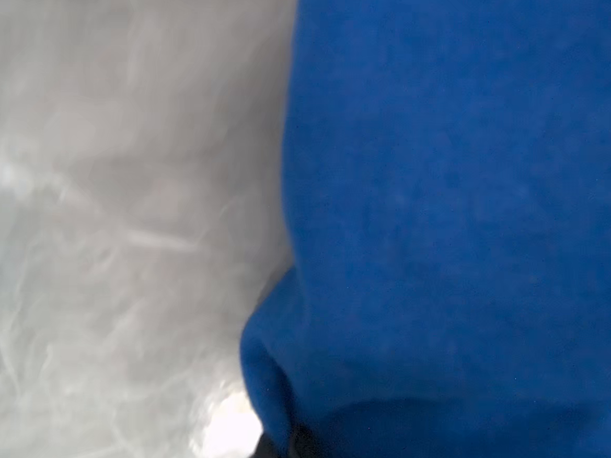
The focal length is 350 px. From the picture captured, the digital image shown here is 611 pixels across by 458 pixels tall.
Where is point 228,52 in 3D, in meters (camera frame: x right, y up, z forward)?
(-0.017, 0.036, 0.078)

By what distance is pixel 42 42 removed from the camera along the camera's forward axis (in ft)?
0.27

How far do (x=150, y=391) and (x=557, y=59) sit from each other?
0.12 m

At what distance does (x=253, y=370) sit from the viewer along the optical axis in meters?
0.09

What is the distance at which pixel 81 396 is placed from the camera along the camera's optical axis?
0.10 m

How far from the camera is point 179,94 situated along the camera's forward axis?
8.1 cm

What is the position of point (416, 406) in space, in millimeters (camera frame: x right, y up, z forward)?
(28, -42, 88)

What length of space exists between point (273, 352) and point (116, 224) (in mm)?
51

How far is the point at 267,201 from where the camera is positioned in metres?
0.08

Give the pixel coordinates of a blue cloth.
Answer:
(520, 217)

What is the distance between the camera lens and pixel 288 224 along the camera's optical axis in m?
0.08

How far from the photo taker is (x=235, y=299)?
88 mm

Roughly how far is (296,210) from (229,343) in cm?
3.8

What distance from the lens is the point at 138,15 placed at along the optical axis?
79 mm

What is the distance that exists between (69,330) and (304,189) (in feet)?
0.26
